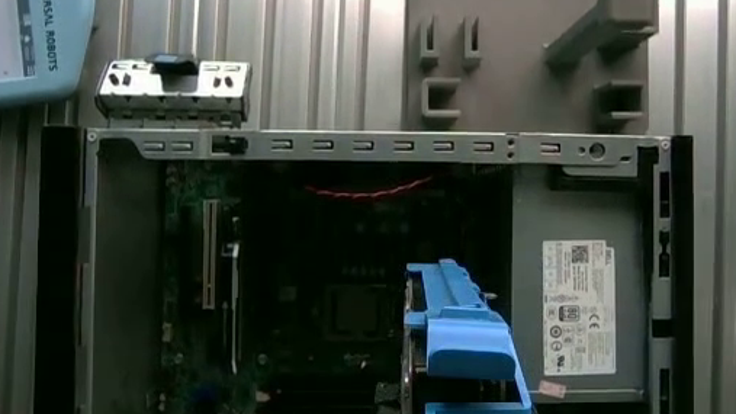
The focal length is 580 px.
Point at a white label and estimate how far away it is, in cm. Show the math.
Pixel: (581, 326)
Opposite edges: (579, 241), (579, 374)
Span in the image = 374 − 241 = 133 px
Physical span ≈ 7.6 cm
Depth = focal length × physical span ÷ span in the image = 580 × 7.6 ÷ 133 = 33.1 cm
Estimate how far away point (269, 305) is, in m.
0.46
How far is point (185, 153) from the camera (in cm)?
30.8
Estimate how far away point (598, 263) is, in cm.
33.3
